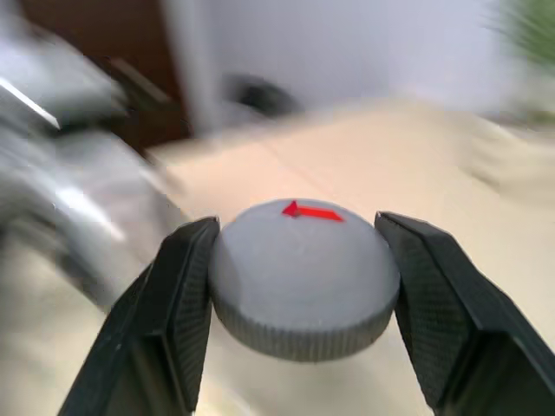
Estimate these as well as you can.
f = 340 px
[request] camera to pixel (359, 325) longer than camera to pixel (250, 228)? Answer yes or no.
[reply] No
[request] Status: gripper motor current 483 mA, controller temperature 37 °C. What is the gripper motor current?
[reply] 483 mA
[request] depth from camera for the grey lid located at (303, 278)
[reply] About 8.0 centimetres
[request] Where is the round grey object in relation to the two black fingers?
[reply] Between them.
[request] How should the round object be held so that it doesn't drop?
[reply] Grip it firmly by its ridged sides.
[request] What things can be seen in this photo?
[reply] A round grey lid-like object, black gripper fingers, a pale surface, and blurry shapes including something green in the background.
